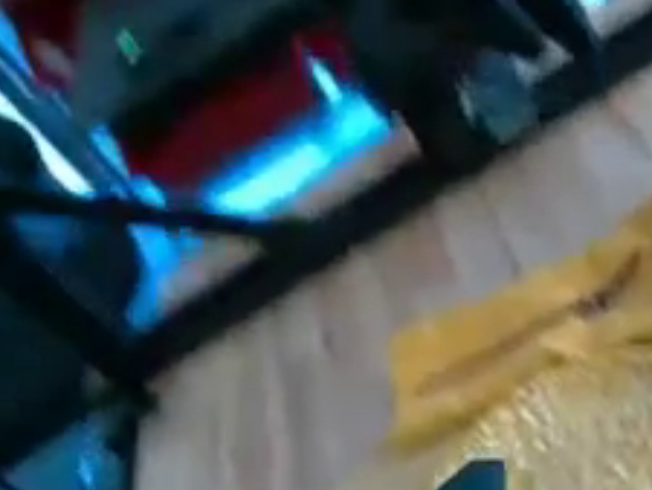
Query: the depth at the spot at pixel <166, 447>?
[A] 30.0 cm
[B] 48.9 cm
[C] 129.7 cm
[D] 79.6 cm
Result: D
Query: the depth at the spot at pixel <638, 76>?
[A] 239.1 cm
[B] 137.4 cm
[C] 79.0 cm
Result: C
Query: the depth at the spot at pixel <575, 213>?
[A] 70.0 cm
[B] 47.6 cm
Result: A
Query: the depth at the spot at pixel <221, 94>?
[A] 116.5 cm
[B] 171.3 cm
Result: A
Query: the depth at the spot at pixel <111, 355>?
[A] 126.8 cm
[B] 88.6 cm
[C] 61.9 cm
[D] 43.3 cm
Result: B
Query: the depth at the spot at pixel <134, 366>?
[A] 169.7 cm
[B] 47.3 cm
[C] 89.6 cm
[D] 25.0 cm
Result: C
